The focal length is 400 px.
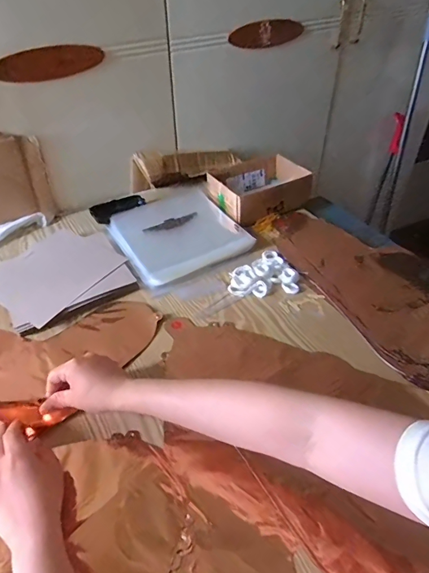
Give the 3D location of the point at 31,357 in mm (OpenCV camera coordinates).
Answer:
(-261, 102, 566)

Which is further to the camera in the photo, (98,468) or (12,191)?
(12,191)

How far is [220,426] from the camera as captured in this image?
1.302 feet

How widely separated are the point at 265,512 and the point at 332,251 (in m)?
0.521

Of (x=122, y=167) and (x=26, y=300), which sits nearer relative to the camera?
(x=26, y=300)

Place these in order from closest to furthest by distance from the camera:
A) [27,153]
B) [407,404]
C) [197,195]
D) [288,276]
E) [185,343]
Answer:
[407,404]
[185,343]
[288,276]
[27,153]
[197,195]

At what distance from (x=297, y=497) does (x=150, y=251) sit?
461 millimetres

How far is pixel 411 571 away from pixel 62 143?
84.2cm

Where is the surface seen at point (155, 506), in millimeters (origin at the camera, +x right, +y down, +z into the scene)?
(-62, 230, 414)

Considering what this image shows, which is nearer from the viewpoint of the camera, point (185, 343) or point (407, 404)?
point (407, 404)

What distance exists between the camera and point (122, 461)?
0.452 meters

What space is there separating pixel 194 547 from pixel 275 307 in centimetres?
35.8

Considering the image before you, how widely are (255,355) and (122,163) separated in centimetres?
54.3

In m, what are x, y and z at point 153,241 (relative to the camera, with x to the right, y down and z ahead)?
(-0.114, -0.084, 0.744)

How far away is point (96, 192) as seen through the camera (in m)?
0.869

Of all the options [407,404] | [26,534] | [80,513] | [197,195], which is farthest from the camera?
[197,195]

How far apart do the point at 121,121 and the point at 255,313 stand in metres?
0.502

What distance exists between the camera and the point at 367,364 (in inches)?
22.13

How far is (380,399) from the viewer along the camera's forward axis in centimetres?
51.9

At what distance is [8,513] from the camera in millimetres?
377

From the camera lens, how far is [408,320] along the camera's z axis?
0.712 metres

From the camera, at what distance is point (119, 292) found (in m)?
0.655

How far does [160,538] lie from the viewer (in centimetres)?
39.3
